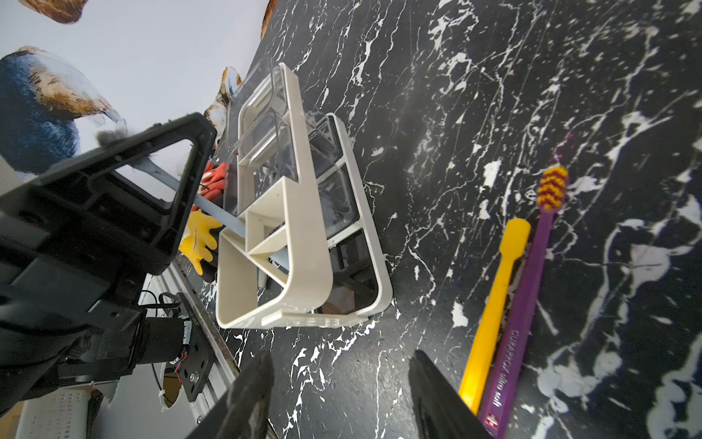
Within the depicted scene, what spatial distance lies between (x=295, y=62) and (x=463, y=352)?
472 mm

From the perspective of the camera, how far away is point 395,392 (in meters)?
0.189

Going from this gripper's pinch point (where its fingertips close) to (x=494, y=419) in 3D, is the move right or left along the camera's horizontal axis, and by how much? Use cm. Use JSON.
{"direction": "right", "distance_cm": 8.9}

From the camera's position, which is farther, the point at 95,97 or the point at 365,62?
the point at 95,97

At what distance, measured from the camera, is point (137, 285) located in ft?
0.441

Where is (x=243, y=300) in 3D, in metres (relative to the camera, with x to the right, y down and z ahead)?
(-0.071, 0.054, 0.180)

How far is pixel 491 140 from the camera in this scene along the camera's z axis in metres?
0.193

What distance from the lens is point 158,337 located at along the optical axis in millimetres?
364

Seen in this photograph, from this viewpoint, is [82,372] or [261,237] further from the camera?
[82,372]

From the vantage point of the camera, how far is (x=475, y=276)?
0.577ft

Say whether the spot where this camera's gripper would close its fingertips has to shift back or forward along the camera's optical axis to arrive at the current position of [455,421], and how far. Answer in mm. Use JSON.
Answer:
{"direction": "back", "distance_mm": 34}

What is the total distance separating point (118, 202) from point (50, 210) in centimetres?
2.5

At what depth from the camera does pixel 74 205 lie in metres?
0.117

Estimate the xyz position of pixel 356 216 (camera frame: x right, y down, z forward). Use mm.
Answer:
(16, -5, 238)

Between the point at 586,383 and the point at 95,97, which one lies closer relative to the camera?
the point at 586,383

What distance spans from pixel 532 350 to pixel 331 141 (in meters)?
0.245

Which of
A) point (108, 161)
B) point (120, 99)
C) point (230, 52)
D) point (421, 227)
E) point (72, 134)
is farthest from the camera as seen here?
point (230, 52)

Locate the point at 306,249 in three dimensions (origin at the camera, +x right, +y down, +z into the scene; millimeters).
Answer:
(-20, 15, 145)

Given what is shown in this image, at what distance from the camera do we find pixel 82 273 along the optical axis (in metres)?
0.114

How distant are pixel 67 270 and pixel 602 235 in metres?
0.275

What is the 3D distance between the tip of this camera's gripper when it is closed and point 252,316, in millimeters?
73

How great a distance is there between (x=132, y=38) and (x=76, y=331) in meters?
0.612

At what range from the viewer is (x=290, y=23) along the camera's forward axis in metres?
0.503

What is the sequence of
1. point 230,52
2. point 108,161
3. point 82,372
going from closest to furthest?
point 108,161
point 82,372
point 230,52

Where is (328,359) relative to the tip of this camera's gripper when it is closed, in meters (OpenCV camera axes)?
(-0.011, 0.072, 0.140)

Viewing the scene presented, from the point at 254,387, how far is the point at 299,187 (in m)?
0.115

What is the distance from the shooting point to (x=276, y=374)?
8.1cm
